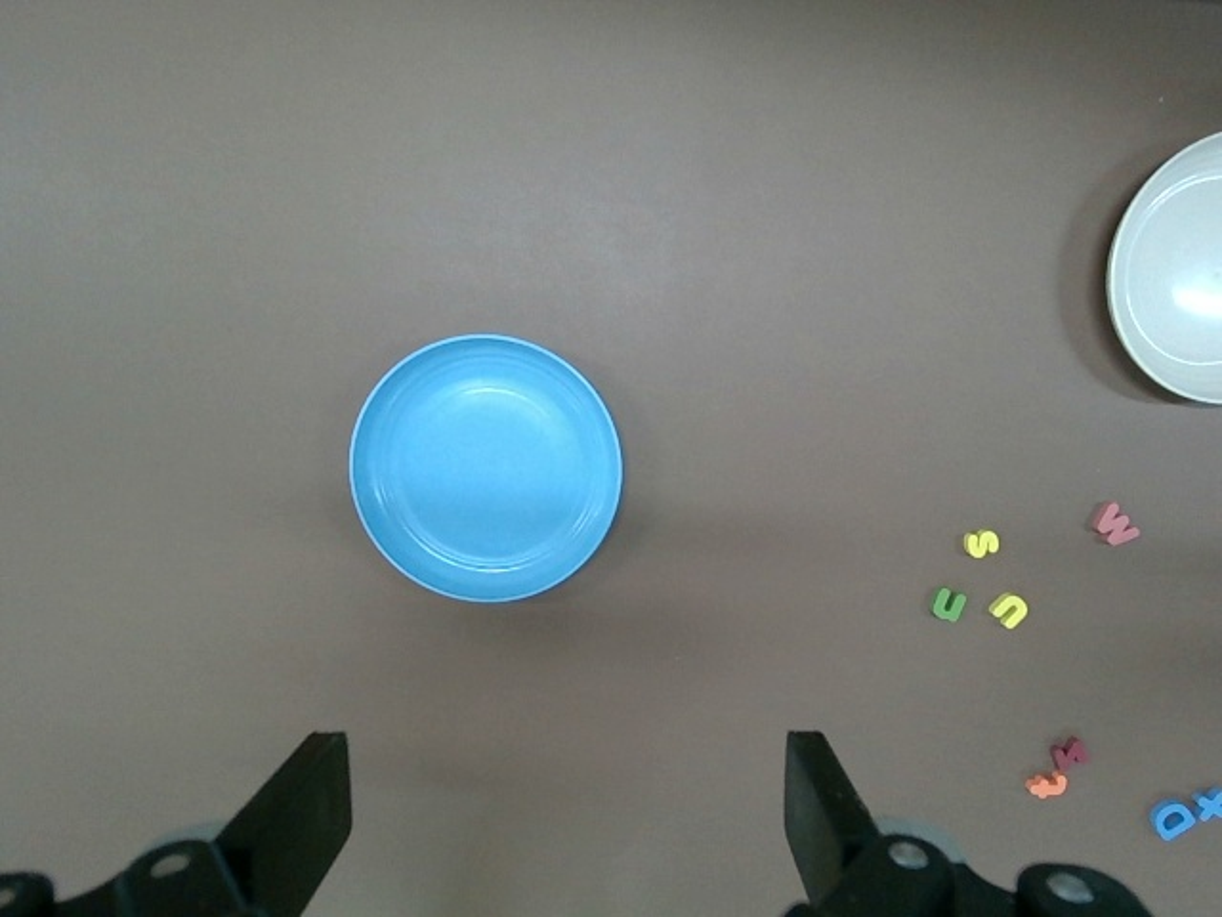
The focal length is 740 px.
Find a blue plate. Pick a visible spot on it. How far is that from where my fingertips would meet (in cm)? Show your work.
Where the fingertips would meet: at (570, 746), depth ≈ 16.4 cm
Blue plate: at (484, 469), depth ≈ 55.8 cm
Forward = object depth - fingertip depth = 55.8 - 16.4 = 39.4 cm
Right of the fingertips ≈ -9.0 cm
Down from the fingertips ≈ -6.1 cm
Straight-line distance = √(forward² + right² + down²) = √(39.4² + (-9.0)² + (-6.1)²) = 40.9 cm
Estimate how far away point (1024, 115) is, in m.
0.537
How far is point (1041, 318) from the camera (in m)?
0.560
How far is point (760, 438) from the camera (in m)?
0.567
